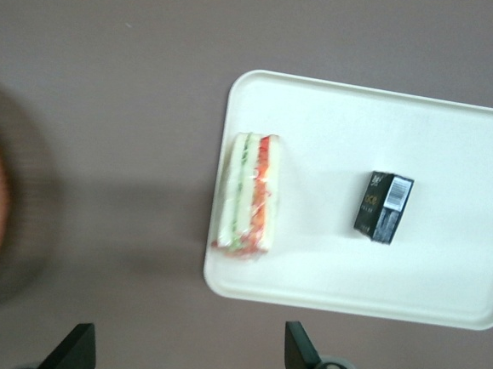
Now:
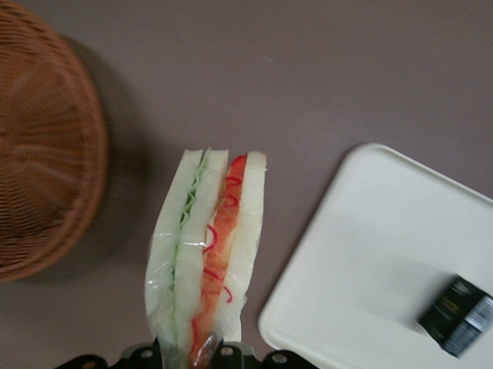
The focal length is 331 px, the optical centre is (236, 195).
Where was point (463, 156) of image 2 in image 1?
[338, 57]
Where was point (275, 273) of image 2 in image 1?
[205, 225]
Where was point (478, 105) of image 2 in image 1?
[334, 6]
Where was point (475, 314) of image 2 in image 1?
[390, 197]
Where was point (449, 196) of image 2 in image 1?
[339, 99]
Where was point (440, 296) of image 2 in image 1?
[364, 196]
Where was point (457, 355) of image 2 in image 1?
[388, 242]
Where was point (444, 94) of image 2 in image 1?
[300, 5]
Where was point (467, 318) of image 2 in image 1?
[385, 204]
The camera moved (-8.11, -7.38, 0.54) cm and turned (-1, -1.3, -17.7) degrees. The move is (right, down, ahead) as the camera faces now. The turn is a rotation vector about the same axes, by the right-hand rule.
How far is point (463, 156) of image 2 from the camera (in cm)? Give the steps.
Match in image 1: (338, 57)
Lens distortion: small
With the camera's turn undone = (338, 57) rotated by (1, 1.3, 17.7) degrees = (386, 88)
Disparity in x = 386 - 463 = -77 px
Pixels from centre = 386 - 236 = 150 px
Depth = (focal length * move right - pixels from centre * move ahead) / disparity = (331 * (-8.11) - 150 * 0.54) / (-77) = (-2684.41 - 81) / (-77) = -2765.41 / (-77) = 35.9 cm
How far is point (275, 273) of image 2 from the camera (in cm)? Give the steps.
Match in image 1: (205, 225)
Lens distortion: small
With the camera's turn undone = (205, 225) rotated by (1, 1.3, 17.7) degrees = (206, 210)
Disparity in x = 206 - 275 = -69 px
Pixels from centre = 206 - 236 = -30 px
Depth = (focal length * move right - pixels from centre * move ahead) / disparity = (331 * (-8.11) - (-30) * 0.54) / (-69) = (-2684.41 - (-16.2)) / (-69) = -2668.21 / (-69) = 38.7 cm
